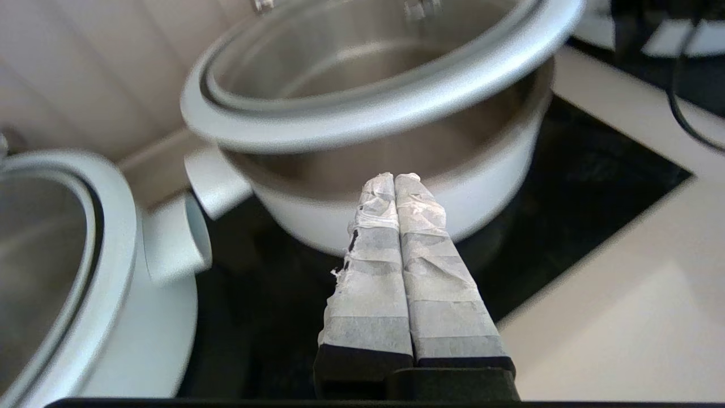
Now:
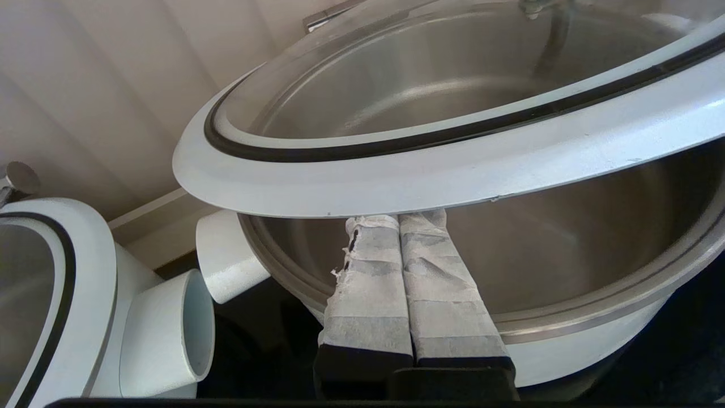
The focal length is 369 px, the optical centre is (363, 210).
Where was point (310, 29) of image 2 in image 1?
[258, 6]
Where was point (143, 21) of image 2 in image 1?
[112, 1]
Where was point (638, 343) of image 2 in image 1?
[504, 220]
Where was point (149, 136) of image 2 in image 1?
[122, 103]
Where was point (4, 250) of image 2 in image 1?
[23, 197]
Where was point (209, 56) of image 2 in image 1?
[171, 31]
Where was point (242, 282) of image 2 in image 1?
[228, 198]
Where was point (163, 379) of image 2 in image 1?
[181, 264]
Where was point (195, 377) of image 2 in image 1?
[204, 261]
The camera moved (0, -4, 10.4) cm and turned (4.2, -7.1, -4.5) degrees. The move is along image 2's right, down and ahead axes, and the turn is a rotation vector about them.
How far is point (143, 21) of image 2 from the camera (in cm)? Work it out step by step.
In image 1: (112, 1)
Lens distortion: small
With the camera's turn undone = (112, 1) rotated by (-4.2, 7.1, 4.5) degrees = (196, 33)
Shift in x = 196 − 143 = 53 px
Pixels from centre = 196 − 363 = -167 px
Depth = (focal length × move right − pixels from centre × move ahead) / shift = (369 × 0 − (-167) × 10.4) / 53 = (0 − (-1736.8)) / 53 = 1736.8 / 53 = 32.8 cm
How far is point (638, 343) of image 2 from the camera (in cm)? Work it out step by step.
In image 1: (504, 220)
Lens distortion: small
With the camera's turn undone = (504, 220) rotated by (-4.2, 7.1, 4.5) degrees = (558, 262)
Shift in y = 262 − 343 = -81 px
Pixels from centre = 262 − 210 = 52 px
Depth = (focal length × move down − pixels from centre × move ahead) / shift = (369 × (-4) − 52 × 10.4) / (-81) = (-1476 − 540.8) / (-81) = -2016.8 / (-81) = 24.9 cm
